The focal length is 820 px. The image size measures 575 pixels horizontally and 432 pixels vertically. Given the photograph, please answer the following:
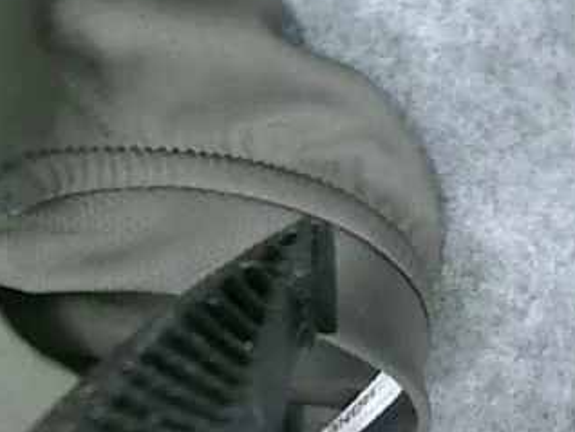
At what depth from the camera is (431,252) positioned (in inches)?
6.25

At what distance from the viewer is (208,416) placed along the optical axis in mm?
97

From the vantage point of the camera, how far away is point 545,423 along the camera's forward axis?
0.599ft

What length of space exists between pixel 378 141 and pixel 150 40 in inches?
1.66

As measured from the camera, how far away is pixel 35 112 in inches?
5.47

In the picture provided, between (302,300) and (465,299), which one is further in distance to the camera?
(465,299)

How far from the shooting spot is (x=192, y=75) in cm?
14.0

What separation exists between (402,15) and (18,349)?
3.47 inches

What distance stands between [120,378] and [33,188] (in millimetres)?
50

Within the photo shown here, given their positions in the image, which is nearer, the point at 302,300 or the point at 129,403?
the point at 129,403

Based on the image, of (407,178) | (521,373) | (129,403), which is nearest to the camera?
(129,403)

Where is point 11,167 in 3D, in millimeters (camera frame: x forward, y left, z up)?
(138, 44, 8)

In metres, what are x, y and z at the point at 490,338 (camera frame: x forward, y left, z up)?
(0.174, -0.043, -0.026)

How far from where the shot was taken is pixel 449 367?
17.7 cm

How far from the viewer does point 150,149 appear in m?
0.142

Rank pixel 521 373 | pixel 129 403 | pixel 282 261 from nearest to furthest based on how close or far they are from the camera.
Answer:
pixel 129 403
pixel 282 261
pixel 521 373

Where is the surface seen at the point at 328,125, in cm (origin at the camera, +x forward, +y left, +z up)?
(14.2, -0.7, 1.6)

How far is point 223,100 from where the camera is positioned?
141 millimetres

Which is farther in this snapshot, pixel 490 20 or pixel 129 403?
pixel 490 20

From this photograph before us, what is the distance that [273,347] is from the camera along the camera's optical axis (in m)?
0.111

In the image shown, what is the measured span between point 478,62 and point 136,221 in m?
0.068

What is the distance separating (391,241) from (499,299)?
1.49 inches

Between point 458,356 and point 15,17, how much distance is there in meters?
0.109
